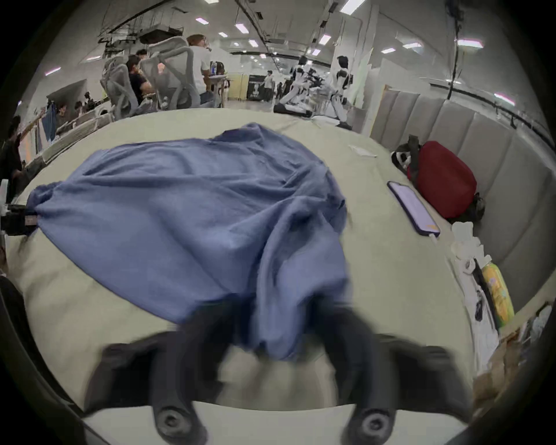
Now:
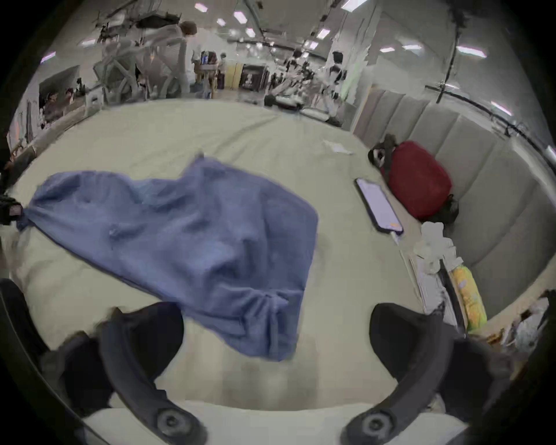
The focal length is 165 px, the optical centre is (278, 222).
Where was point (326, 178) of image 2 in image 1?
[362, 181]
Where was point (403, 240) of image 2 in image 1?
[440, 241]
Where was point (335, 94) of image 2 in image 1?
[344, 99]
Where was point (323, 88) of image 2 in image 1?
[332, 93]
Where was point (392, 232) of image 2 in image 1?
[431, 234]
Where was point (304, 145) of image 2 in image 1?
[331, 149]
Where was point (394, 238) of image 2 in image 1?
[433, 240]
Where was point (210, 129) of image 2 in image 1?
hidden
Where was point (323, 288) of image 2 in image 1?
[388, 299]
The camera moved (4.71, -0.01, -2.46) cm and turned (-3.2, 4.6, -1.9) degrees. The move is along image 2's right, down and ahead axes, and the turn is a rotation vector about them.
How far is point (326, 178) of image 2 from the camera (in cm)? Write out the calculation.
Match in image 1: (362, 181)
Lens distortion: too large to triangulate
Depth by eye ≈ 33.8 cm
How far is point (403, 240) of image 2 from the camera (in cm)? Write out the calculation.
Match in image 1: (440, 241)
Lens distortion: too large to triangulate
Depth by eye ≈ 26.2 cm
